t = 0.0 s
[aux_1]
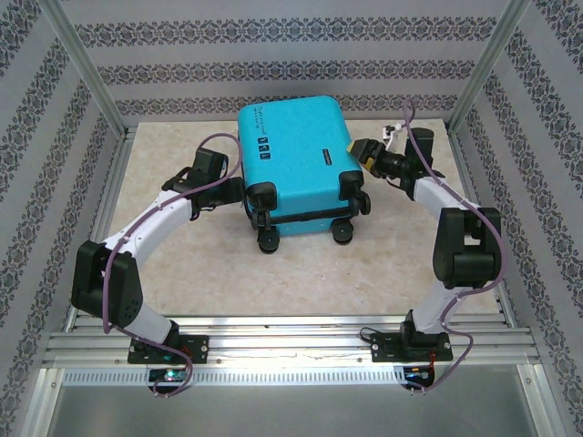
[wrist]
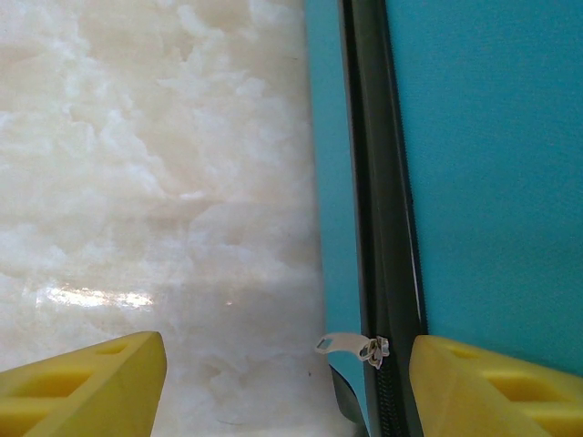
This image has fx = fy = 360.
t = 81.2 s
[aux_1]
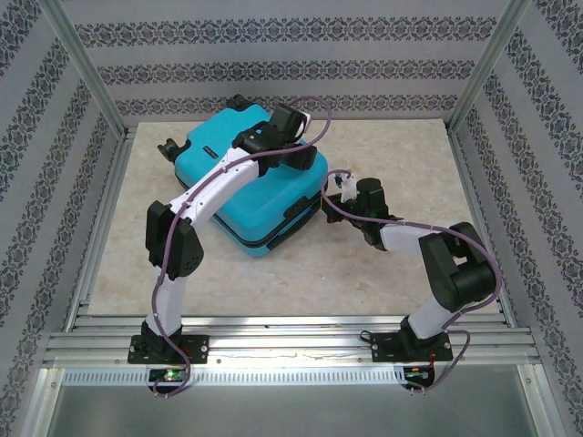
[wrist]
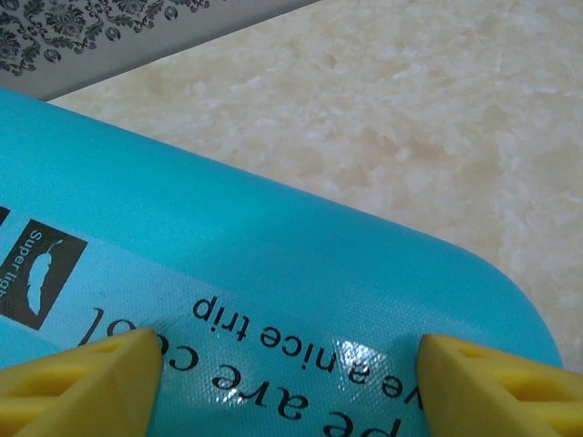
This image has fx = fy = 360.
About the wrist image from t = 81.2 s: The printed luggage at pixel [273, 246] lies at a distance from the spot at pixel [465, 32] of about 41.2 cm.
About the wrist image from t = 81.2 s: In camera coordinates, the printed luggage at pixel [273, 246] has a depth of 10.8 cm.
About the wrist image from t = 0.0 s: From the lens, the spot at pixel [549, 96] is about 7.6 cm away.
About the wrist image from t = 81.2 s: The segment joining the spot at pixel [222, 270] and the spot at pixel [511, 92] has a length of 39.6 cm.
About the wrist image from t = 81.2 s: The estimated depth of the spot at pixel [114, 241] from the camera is 10.6 cm.
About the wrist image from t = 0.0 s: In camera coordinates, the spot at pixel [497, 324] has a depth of 8.8 cm.
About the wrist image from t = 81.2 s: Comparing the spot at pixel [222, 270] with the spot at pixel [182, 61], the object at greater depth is the spot at pixel [182, 61].
